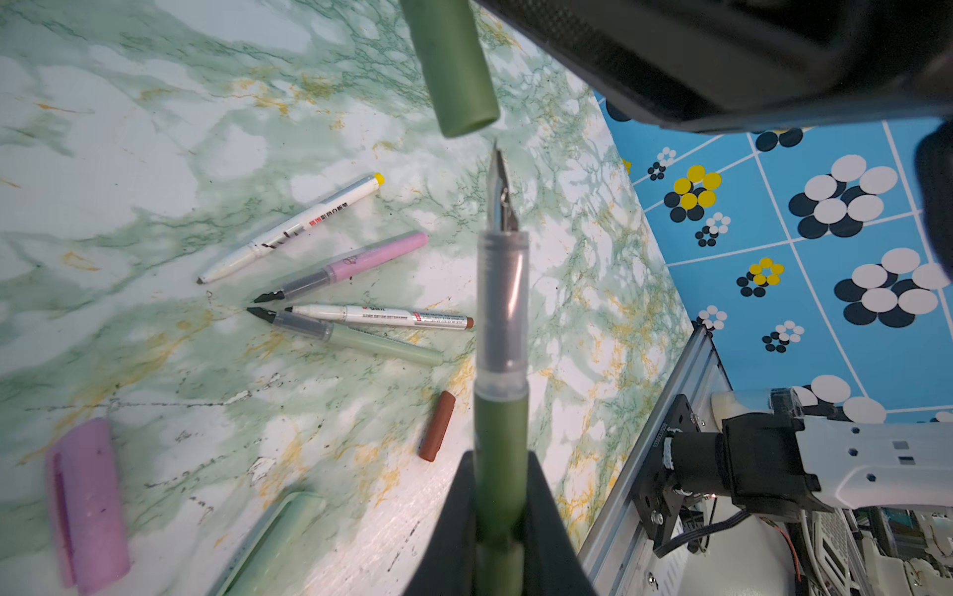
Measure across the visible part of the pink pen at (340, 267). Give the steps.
Actual size ≈ 11.7 cm
Edges: (261, 301), (424, 233)
Apparent size = √((424 − 261)² + (301 − 233)²) = 177 px
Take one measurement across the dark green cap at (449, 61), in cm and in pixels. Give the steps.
Actual size ≈ 1.2 cm
Edges: (421, 71), (482, 51)
Apparent size = √((482 − 421)² + (71 − 51)²) = 64 px
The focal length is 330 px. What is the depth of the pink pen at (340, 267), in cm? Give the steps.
Distance = focal length × actual size / apparent size = 330 × 11.7 / 177 = 21.8 cm
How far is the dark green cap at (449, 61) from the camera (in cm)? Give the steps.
Distance = focal length × actual size / apparent size = 330 × 1.2 / 64 = 6.2 cm
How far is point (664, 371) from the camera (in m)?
0.488
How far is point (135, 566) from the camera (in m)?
0.135
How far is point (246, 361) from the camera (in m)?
0.176
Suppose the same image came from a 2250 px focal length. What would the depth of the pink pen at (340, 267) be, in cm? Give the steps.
Distance = focal length × actual size / apparent size = 2250 × 11.7 / 177 = 148.7 cm
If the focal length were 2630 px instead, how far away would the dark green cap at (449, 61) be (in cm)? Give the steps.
Distance = focal length × actual size / apparent size = 2630 × 1.2 / 64 = 49.3 cm
